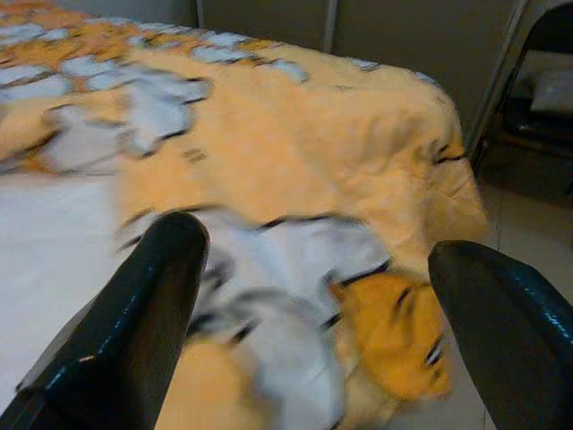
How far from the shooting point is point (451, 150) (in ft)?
1.456

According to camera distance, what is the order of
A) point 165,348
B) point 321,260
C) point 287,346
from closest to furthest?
point 165,348, point 287,346, point 321,260

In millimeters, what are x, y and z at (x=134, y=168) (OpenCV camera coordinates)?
(-145, -44, 343)

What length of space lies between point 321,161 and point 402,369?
20.8 cm

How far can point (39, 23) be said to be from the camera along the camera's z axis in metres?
0.901

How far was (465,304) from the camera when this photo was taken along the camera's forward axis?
0.087m

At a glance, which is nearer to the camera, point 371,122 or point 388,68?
point 371,122

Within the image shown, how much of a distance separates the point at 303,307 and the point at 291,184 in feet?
0.392

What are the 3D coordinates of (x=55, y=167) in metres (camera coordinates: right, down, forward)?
(-0.242, -0.050, 0.379)

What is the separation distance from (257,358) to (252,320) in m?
0.027

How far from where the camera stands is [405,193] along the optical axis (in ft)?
1.336

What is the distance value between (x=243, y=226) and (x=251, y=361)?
4.52 inches

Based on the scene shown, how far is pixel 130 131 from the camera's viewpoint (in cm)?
36.8

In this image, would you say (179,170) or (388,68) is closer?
(179,170)

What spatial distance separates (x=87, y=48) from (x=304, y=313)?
763 mm

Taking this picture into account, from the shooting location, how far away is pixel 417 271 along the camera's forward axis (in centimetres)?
35.8

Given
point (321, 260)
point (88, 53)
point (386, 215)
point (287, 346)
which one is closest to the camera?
point (287, 346)

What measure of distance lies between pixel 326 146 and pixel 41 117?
0.296 m

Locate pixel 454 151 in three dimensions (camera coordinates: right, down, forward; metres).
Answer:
(0.203, -0.079, 0.447)

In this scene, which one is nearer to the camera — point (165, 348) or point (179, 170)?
point (165, 348)

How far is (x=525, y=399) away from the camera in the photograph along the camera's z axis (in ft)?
0.220

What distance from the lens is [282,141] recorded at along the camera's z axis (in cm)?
37.2

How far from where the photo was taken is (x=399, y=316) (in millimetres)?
330
